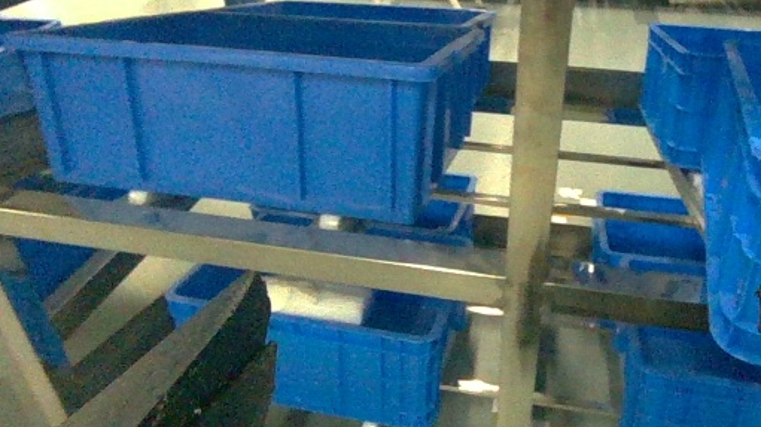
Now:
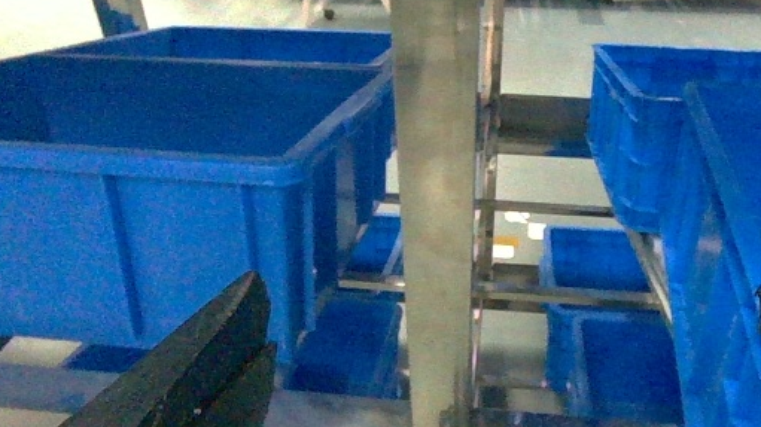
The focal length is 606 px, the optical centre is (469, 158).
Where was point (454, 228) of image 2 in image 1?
[552, 90]
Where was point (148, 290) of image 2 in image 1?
[313, 162]
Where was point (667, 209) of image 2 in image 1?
[707, 148]
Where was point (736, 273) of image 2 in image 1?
[745, 138]
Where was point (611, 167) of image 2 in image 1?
[660, 121]
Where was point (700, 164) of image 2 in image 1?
[730, 91]
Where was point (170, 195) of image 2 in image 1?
[338, 88]
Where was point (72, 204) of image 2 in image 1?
[268, 94]
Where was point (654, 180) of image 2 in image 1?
[696, 124]
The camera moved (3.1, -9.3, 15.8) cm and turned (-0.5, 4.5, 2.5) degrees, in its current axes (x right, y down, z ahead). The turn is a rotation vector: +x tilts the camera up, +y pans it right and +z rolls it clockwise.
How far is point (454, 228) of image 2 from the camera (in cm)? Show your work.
Same point in image 1: (552, 90)
Lens distortion: small
Corrected for the turn = (552, 90) rotated by (0.5, -4.5, -2.5) degrees = (501, 83)
Shift in y = 83 - 228 = -145 px
Pixels from centre = 83 - 158 = -75 px
Depth = (focal length × move down - pixels from centre × move ahead) / shift = (606 × (-9.3) - (-75) × 15.8) / (-145) = (-5635.8 - (-1185)) / (-145) = -4450.8 / (-145) = 30.7 cm
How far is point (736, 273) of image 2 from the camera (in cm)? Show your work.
Same point in image 1: (745, 138)
Lens distortion: small
Corrected for the turn = (745, 138) rotated by (0.5, -4.5, -2.5) degrees = (688, 123)
Shift in y = 123 - 273 = -150 px
Pixels from centre = 123 - 158 = -35 px
Depth = (focal length × move down - pixels from centre × move ahead) / shift = (606 × (-9.3) - (-35) × 15.8) / (-150) = (-5635.8 - (-553)) / (-150) = -5082.8 / (-150) = 33.9 cm
